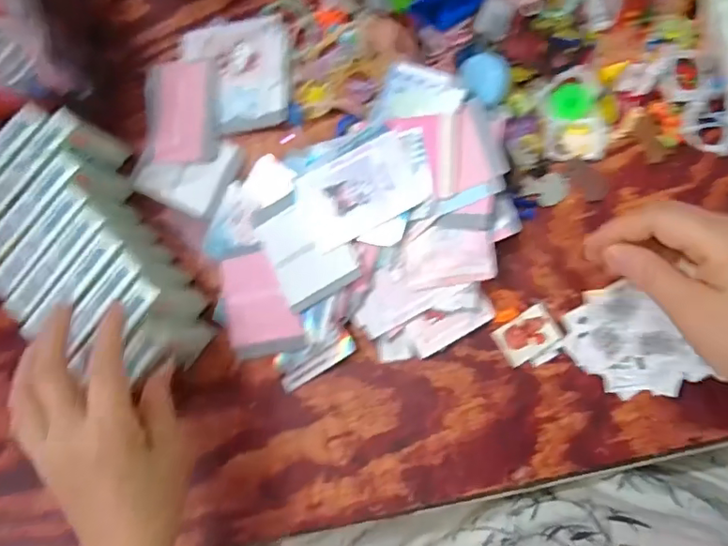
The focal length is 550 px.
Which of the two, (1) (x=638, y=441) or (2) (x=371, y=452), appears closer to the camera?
(1) (x=638, y=441)

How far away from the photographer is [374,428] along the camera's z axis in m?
0.417

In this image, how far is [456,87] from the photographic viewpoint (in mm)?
400

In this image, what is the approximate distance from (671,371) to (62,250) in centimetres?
44.2

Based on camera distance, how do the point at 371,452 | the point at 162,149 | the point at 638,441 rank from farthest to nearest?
the point at 162,149 > the point at 371,452 > the point at 638,441

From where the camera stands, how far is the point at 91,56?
0.488m

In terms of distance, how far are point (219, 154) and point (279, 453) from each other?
0.249 m

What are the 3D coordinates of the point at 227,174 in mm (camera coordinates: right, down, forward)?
(-112, -82, 472)

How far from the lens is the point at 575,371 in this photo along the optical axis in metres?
0.386

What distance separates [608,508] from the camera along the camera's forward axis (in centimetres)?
34.4

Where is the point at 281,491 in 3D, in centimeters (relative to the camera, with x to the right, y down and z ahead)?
(-6.1, 16.6, 42.8)

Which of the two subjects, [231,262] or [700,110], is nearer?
[700,110]

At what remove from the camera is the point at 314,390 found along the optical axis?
1.413ft

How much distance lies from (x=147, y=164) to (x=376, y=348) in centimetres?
25.0

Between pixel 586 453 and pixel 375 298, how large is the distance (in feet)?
0.619

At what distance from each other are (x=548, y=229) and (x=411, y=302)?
11.7 cm

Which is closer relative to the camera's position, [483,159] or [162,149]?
[483,159]

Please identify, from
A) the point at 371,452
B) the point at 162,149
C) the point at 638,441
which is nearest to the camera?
the point at 638,441

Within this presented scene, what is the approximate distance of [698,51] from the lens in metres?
0.379

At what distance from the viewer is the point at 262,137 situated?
46.6cm

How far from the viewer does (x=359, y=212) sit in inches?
16.36

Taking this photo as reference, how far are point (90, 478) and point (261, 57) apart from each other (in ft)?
1.098

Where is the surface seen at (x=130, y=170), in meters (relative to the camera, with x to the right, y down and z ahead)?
(-0.195, -0.087, 0.487)
